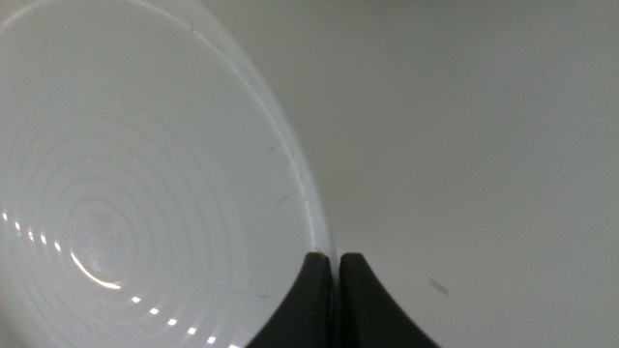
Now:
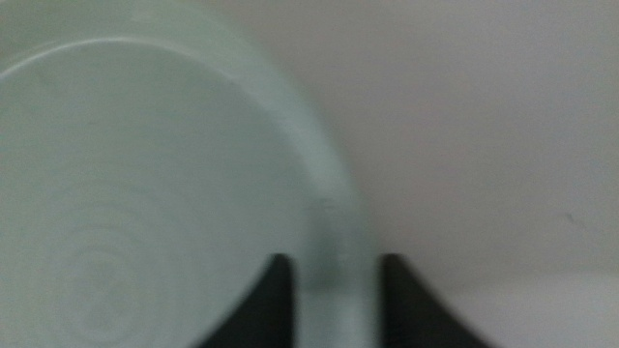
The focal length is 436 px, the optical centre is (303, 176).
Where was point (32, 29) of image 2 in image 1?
out of view
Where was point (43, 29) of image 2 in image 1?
out of view
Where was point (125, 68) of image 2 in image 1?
out of view
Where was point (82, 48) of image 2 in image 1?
out of view
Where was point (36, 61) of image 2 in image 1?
out of view
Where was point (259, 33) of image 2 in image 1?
out of view
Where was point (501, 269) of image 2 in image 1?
out of view
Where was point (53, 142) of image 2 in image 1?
out of view
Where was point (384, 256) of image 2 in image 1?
on the gripper
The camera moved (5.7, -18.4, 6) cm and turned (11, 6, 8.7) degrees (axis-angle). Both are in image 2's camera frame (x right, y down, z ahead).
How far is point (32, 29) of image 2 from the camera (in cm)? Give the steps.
Match in image 1: out of view, so can't triangulate
Estimated depth: about 14.5 cm
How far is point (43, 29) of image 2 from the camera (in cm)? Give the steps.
Match in image 1: out of view, so can't triangulate
Estimated depth: about 14.3 cm
